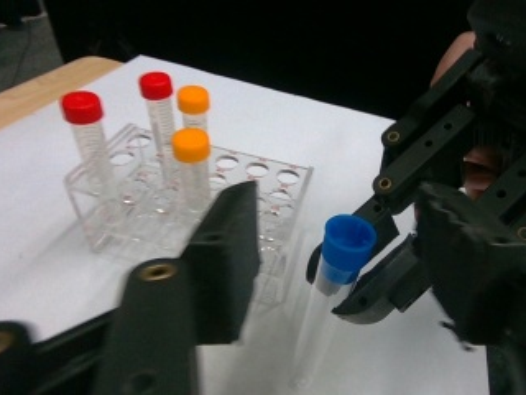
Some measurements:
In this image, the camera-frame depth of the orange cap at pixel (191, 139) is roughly 0.197 m.
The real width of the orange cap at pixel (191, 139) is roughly 0.019 m.
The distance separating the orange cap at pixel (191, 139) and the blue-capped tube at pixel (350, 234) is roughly 0.122 m.
